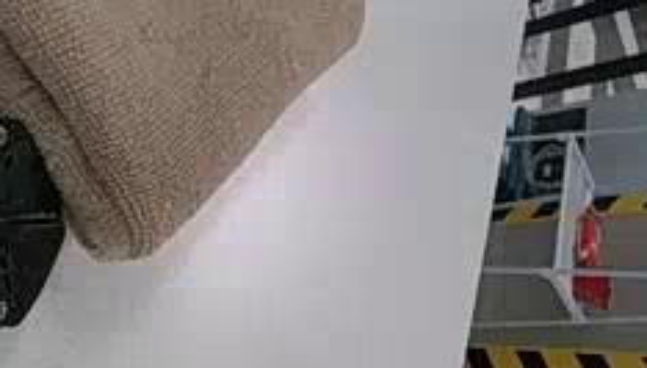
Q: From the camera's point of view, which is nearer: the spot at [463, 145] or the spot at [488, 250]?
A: the spot at [463, 145]
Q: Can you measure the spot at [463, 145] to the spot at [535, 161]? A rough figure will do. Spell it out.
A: two hundred seventeen centimetres
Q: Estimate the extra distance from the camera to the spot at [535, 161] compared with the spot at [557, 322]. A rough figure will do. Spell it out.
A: fifty-two centimetres
